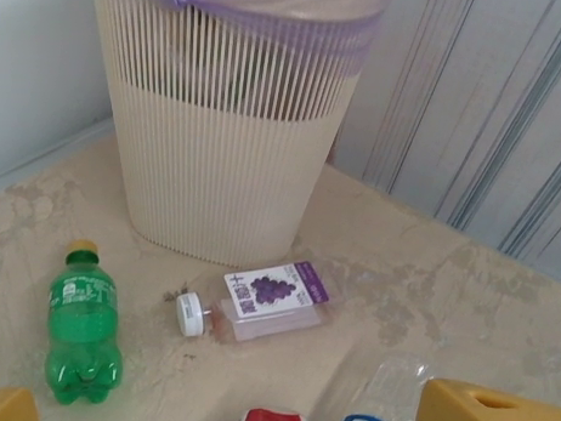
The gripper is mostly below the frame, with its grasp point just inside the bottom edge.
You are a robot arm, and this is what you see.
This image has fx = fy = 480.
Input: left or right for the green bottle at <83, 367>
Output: left
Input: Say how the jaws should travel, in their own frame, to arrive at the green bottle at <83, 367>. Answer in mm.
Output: left 111, down 189 and forward 219
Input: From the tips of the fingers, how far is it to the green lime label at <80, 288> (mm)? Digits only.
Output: 344
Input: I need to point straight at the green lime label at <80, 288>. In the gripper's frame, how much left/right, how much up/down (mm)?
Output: left 125 and down 155
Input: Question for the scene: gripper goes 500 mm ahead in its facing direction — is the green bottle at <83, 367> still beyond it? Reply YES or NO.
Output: NO
